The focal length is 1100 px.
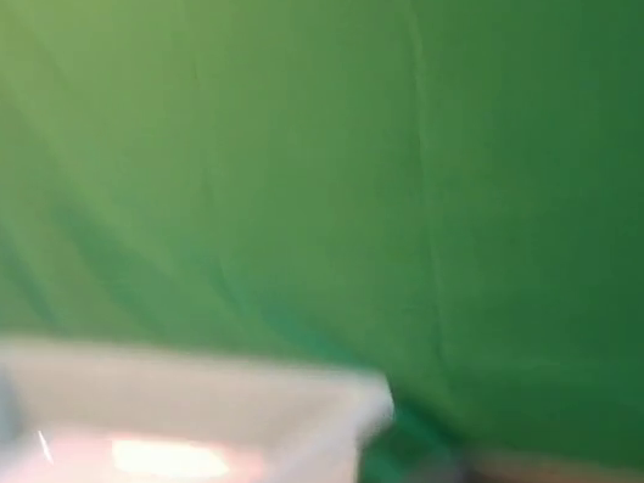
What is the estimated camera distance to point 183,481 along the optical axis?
84.8 cm

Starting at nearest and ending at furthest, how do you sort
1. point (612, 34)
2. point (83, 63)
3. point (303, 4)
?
point (612, 34), point (303, 4), point (83, 63)

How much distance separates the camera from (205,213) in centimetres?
86.2

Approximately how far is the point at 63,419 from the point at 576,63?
0.527 m

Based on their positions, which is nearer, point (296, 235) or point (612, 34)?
point (612, 34)

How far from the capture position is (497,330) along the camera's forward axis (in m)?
0.747

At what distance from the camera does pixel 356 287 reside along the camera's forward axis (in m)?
0.801

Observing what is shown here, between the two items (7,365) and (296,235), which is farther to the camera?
(7,365)

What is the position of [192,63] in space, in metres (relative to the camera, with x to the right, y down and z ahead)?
(-0.093, -0.130, 0.835)

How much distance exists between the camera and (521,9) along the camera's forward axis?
683 mm

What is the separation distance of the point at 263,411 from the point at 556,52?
34.7cm

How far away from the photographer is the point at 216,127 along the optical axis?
0.837 metres

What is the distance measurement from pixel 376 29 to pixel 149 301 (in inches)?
12.24

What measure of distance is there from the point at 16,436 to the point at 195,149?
0.309 metres

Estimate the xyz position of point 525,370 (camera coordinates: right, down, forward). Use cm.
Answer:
(13.9, 8.8, 74.3)

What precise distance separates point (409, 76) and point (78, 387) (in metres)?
0.393

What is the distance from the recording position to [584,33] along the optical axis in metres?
0.664

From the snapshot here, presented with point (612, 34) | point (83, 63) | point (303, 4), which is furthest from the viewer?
point (83, 63)

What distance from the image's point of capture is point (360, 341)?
812mm

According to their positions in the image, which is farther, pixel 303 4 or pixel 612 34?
pixel 303 4

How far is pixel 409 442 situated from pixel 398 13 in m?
0.308

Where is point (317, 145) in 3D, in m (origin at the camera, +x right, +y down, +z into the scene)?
(-0.003, -0.068, 0.791)

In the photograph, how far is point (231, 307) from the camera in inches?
34.26
